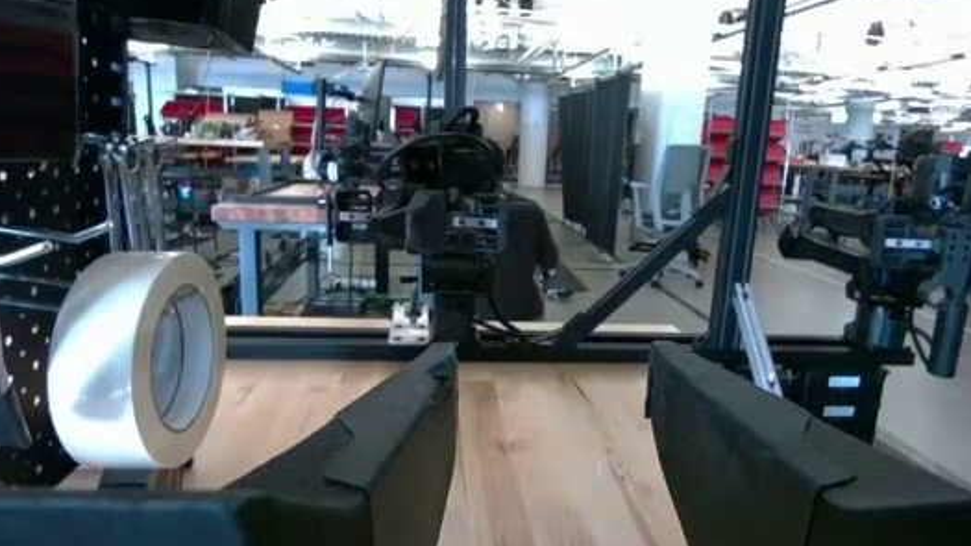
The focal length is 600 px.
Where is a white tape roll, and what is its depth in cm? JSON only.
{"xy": [135, 374], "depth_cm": 27.6}
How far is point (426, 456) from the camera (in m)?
0.077
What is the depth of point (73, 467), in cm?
44.7
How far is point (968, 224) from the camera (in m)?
0.735
